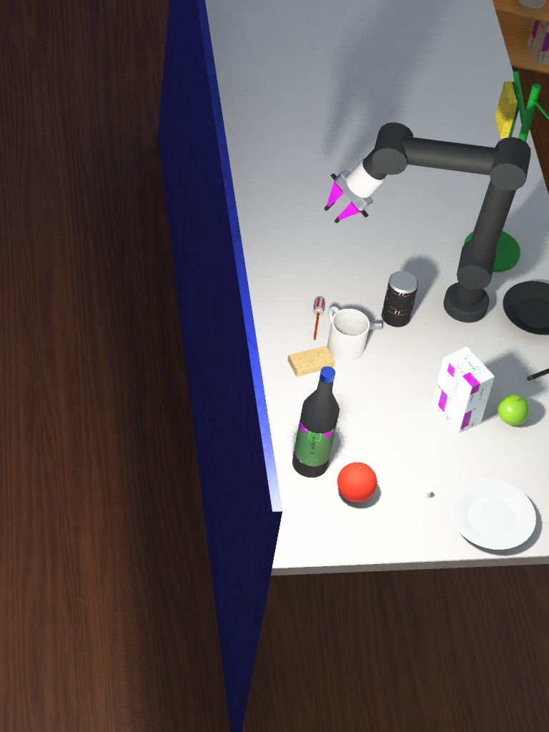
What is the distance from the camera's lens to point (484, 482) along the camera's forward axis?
167.50 inches

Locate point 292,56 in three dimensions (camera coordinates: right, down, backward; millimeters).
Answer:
(44, -775, -5079)

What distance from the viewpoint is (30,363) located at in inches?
205.79

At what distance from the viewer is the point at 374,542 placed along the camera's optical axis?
414.5 cm

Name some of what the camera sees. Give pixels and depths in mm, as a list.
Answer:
- sponge (507, 110): 4458 mm
- box (311, 361): 4412 mm

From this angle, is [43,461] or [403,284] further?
[43,461]

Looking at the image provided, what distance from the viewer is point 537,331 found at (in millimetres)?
4550

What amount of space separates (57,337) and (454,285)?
1.211 metres

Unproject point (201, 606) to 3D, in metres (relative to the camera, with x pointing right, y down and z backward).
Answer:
(-0.172, 0.570, -4.805)

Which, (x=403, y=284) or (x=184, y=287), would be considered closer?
(x=403, y=284)

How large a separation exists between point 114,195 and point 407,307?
1424mm

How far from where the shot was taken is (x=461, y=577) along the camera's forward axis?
4.937 meters

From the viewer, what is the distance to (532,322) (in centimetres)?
458.0

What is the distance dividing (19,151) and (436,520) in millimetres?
2069

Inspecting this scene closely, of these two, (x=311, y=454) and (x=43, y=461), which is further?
(x=43, y=461)

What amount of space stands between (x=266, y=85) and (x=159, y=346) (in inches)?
30.15

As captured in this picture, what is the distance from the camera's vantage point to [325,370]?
4.031 m

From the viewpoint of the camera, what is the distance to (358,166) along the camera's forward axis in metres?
4.357
